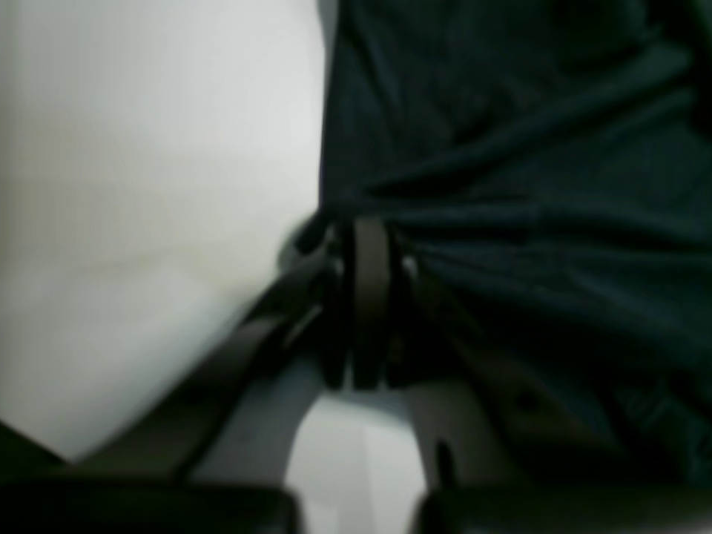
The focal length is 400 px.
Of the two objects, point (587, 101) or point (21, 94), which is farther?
point (587, 101)

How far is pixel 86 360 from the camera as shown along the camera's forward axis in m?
0.122

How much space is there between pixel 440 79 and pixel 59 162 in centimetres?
14.1

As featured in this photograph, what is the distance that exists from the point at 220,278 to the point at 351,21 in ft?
0.368

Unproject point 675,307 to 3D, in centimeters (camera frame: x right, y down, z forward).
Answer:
(13.8, 1.8, 17.1)

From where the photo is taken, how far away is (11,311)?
0.390 ft

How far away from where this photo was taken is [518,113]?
0.169 meters

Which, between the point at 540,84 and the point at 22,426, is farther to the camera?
the point at 540,84

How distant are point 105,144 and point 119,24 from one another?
42 millimetres

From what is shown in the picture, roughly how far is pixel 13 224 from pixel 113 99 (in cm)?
4.9

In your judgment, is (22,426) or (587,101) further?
(587,101)

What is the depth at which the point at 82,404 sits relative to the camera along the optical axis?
121mm

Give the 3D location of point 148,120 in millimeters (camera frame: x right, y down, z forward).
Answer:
(-69, -49, 135)

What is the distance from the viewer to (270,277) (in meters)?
0.140

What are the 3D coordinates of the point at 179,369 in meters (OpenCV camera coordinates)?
(-0.056, 0.033, 0.129)

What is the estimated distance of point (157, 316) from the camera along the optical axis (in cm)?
12.9

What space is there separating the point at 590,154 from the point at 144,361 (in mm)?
194

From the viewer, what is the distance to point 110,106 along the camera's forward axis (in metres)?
0.132

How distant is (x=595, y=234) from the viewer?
0.554ft

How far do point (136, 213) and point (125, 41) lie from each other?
5.9 centimetres

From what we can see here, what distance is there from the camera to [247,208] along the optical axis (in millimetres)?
141
